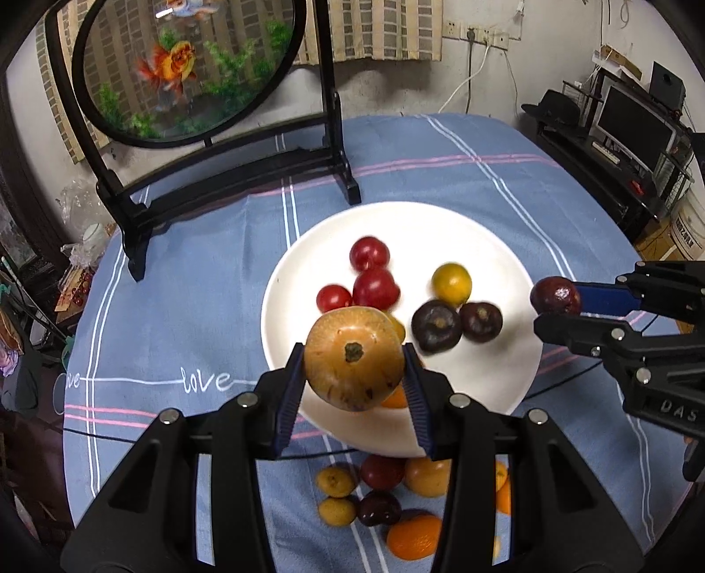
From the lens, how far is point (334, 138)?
0.339m

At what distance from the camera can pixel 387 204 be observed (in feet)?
0.982

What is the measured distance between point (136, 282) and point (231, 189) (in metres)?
0.198

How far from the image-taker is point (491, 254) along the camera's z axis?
0.857 ft

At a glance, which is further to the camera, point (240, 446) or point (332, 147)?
point (332, 147)

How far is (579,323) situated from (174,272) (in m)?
0.403

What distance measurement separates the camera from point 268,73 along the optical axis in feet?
0.806

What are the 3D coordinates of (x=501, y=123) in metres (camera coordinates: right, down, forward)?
(0.368, -0.386, 0.512)

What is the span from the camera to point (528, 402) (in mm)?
188

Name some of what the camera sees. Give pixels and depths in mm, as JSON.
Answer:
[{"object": "white plate", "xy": [440, 220], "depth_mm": 290}, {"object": "brownish-yellow round fruit", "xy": [354, 363], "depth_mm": 101}, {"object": "blue checked tablecloth", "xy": [185, 282], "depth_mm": 291}]

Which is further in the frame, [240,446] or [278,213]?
[278,213]

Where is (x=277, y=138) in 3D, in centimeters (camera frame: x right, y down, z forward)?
(-15.0, -28.3, 47.8)

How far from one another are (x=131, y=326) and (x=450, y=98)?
112.6 cm

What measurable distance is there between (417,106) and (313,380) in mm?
1137

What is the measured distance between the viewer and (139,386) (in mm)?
210

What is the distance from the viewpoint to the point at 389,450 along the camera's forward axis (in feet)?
0.513

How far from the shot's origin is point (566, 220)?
304mm

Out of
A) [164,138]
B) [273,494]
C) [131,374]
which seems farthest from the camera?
[164,138]
